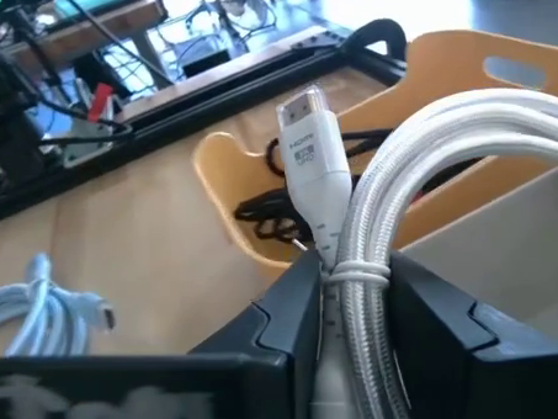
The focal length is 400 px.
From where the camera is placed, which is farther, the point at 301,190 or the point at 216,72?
the point at 216,72

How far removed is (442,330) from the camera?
0.069 meters

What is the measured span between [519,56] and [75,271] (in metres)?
0.351

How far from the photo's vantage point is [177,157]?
0.423m

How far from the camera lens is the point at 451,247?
14.3 centimetres

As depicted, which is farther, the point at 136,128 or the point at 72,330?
the point at 136,128

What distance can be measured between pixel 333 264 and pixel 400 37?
416mm

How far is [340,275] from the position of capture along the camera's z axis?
0.093 metres

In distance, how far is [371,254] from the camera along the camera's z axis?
9.5 cm

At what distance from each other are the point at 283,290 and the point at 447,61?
0.260 metres

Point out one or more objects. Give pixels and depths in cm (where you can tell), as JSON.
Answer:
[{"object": "plug", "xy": [304, 141], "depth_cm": 11.7}, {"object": "dark cable", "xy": [269, 207]}, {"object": "white USB cable coil", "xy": [371, 213]}]

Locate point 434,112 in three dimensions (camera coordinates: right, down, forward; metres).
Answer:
(0.044, -0.027, 0.110)

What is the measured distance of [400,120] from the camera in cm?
29.4

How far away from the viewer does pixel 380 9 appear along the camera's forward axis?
9.879 ft

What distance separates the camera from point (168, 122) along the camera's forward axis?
17.71 inches

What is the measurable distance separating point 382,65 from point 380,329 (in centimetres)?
37.9

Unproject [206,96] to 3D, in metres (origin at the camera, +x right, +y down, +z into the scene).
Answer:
(-0.086, -0.136, 0.493)
